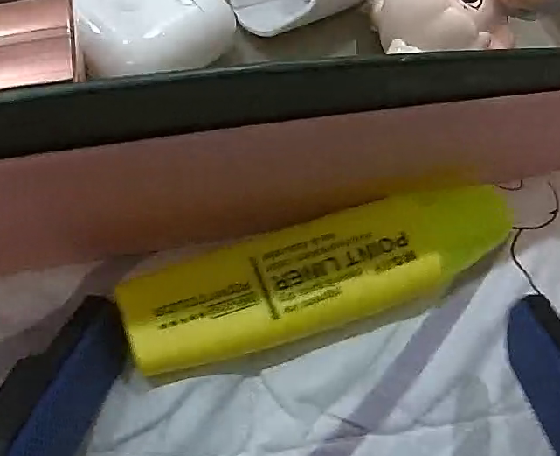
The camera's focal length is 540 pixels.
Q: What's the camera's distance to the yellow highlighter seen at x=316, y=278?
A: 11.9 cm.
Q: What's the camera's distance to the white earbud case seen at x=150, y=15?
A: 12.7 cm.
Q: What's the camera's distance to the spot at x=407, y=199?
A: 13.2 cm.
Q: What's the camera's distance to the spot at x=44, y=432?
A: 8.0 cm.
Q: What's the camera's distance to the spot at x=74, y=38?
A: 9.0 cm.
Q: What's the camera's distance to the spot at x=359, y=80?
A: 9.0 cm.
